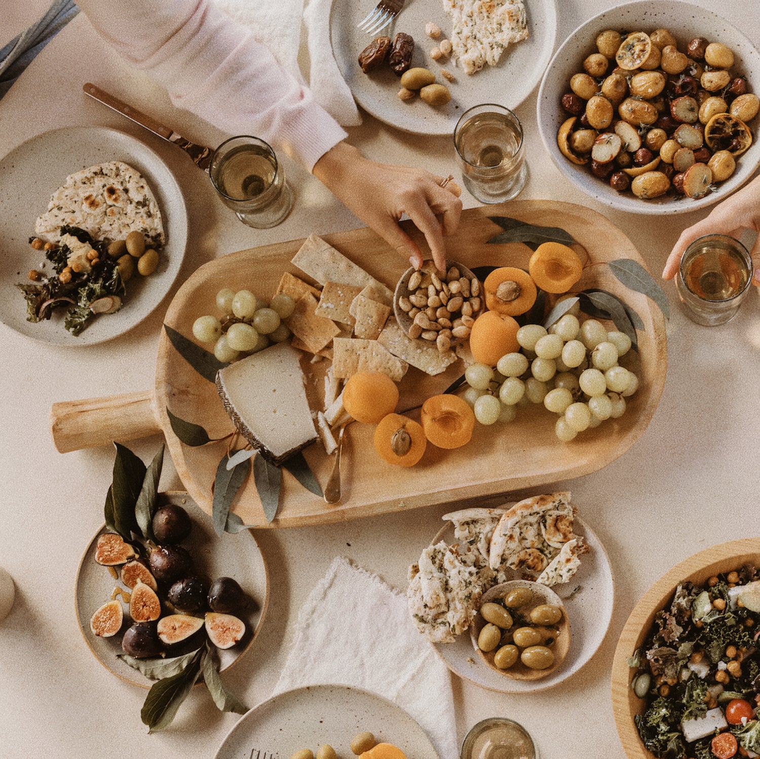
breadth of the ceramic plate seen at column 206, row 566:
0.197 m
the wooden serving platter seen at column 362, row 465 longest visible dimension:
0.601 m
width of the plate of figs and olives seen at column 170, row 591:
0.195 m
the bunch of green grape seen at column 557, row 377 est. width:
0.108 m
the wooden serving platter seen at column 362, row 465_width:
0.270 m
